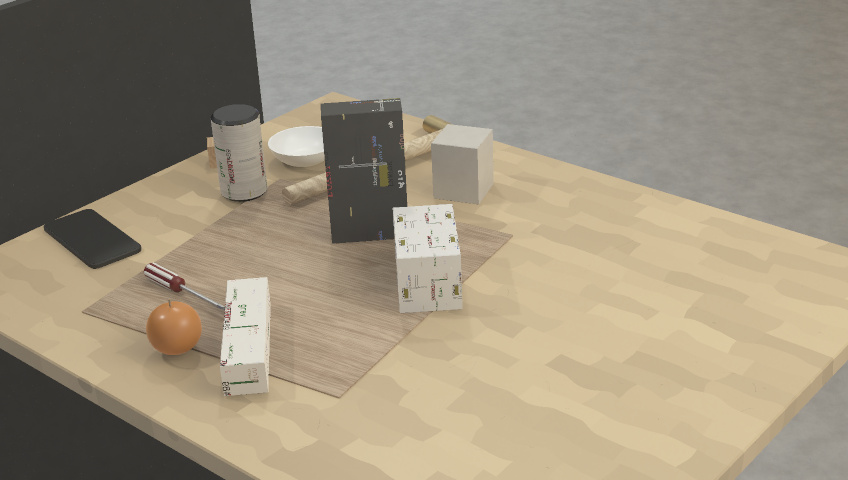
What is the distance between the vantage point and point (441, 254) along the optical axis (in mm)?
1495

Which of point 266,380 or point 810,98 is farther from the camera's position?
point 810,98

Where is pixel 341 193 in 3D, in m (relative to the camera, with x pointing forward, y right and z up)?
(1.648, -0.105, 0.059)

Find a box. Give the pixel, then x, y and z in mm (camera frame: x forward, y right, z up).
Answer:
(246, 337), at (1423, -195, -107)

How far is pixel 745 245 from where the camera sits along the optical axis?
1638 millimetres

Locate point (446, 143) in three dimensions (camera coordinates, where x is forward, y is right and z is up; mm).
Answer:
(1743, 30, 130)

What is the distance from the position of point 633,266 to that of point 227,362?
0.529m

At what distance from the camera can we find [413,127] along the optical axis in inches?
78.81

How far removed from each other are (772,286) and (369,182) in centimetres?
51.2

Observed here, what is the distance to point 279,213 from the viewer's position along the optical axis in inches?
69.46

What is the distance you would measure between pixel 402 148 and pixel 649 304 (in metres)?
0.364

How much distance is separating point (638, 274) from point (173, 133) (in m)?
0.917

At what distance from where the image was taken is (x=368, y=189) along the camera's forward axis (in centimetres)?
164.9

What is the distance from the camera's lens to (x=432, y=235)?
1.536m

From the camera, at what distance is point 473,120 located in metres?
4.150

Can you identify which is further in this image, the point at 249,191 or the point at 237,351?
the point at 249,191

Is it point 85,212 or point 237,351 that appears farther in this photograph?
point 85,212

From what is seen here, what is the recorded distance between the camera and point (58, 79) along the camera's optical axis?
195.2cm
